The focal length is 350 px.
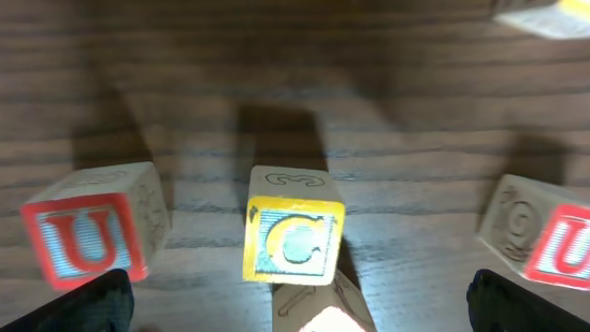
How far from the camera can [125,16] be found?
11.3 cm

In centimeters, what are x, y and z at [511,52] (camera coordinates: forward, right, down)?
(12.6, 7.9, -4.2)

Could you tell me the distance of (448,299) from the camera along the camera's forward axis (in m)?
0.16

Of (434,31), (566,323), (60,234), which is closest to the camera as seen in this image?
(566,323)

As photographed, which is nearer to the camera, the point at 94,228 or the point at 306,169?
the point at 94,228

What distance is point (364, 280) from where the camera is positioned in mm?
152

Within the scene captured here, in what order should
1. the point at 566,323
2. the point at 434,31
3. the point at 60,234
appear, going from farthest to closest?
the point at 434,31
the point at 60,234
the point at 566,323

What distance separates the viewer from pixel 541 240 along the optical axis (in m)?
0.12

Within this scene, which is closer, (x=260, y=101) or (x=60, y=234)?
(x=60, y=234)

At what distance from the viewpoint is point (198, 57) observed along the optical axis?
11.9 centimetres

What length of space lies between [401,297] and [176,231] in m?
0.10

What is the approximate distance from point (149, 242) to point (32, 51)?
74mm

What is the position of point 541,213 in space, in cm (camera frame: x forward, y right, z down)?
(11.9, 8.5, 1.6)

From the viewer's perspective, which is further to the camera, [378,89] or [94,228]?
[378,89]

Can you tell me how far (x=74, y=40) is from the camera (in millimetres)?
114

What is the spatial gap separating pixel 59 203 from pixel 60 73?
47mm

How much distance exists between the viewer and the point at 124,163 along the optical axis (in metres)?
0.13

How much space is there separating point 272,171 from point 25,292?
4.46 inches

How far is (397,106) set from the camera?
12.9cm

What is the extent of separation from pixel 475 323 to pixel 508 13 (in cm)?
9.8

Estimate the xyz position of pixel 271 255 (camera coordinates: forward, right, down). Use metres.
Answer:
(0.110, -0.007, 0.028)

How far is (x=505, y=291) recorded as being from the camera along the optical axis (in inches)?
3.09

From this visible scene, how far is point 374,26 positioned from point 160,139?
8.5 centimetres
